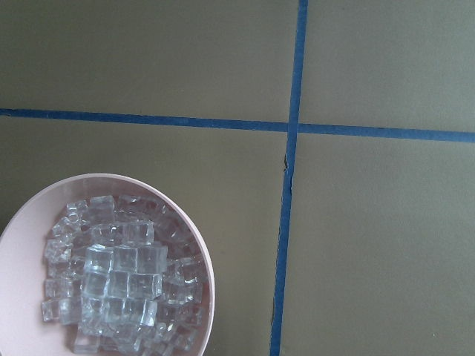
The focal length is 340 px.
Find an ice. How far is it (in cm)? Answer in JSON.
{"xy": [124, 254], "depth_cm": 32.2}
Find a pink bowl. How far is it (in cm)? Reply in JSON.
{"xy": [25, 335], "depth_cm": 31.9}
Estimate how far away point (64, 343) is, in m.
0.338
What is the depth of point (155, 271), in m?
0.318
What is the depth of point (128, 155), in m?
0.393
